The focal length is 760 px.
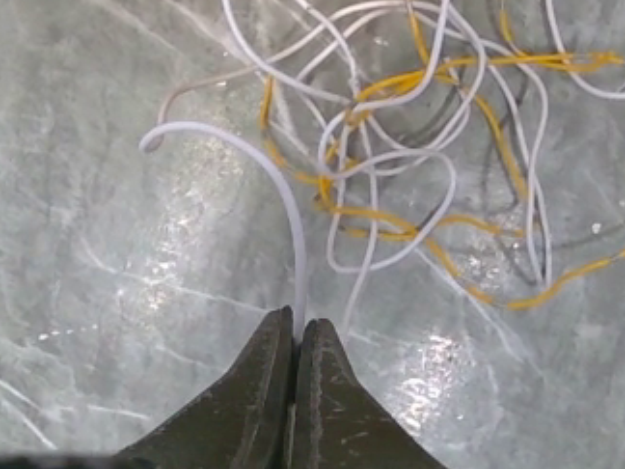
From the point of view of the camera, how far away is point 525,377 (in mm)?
247

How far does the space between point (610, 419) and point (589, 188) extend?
79mm

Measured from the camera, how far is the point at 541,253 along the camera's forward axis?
0.24 m

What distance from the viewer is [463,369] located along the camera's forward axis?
0.25 meters

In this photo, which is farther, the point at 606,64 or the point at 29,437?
the point at 29,437

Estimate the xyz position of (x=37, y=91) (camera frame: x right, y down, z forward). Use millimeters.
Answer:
(-85, -44, 237)

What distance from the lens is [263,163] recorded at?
236 mm

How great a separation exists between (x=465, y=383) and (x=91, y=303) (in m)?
0.12

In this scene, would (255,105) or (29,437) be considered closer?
(255,105)

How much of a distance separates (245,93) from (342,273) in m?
0.06

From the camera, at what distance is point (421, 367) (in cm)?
24.7

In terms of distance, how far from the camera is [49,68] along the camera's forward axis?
235 millimetres

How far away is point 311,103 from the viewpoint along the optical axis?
0.23m

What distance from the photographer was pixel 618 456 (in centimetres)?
25.0

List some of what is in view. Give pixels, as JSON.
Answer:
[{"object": "white cable", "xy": [296, 230]}]

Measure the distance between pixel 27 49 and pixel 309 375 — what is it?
171 mm

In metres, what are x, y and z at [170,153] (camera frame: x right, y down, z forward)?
(-0.044, -0.025, 0.238)
